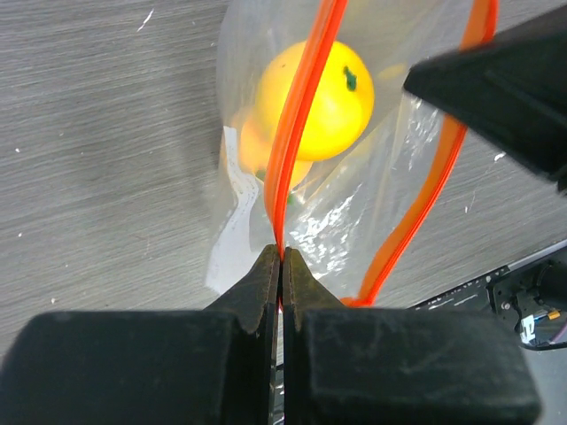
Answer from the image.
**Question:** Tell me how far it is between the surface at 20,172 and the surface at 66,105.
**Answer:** 6.9 cm

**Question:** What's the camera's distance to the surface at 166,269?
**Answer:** 34.0 cm

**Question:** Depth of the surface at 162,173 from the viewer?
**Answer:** 33.0 cm

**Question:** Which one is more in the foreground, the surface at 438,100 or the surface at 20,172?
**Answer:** the surface at 438,100

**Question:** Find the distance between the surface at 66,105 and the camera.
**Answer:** 30.0 cm

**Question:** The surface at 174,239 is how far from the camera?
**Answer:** 34.0 cm

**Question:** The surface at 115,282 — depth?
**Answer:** 32.7 cm

